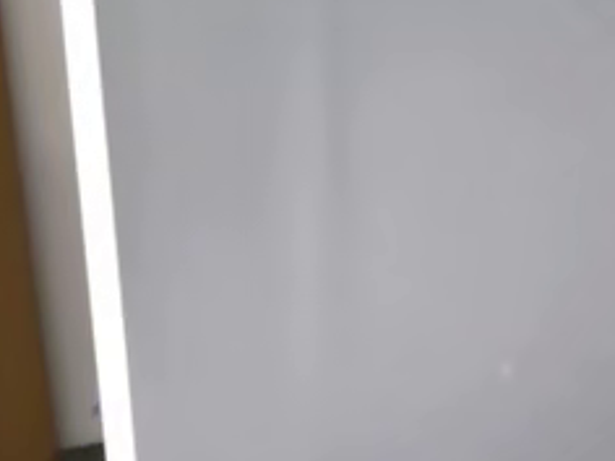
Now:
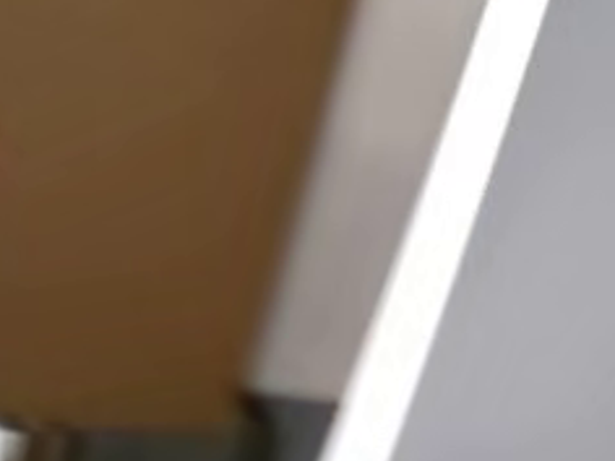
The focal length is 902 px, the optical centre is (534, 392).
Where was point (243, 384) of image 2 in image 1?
[61, 438]
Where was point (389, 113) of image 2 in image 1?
hidden
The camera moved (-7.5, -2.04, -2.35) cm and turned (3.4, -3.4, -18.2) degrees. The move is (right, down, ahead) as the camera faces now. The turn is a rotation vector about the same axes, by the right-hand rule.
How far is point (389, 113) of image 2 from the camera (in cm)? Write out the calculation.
Same point in image 1: hidden, so can't triangulate
Depth by eye ≈ 57.6 cm
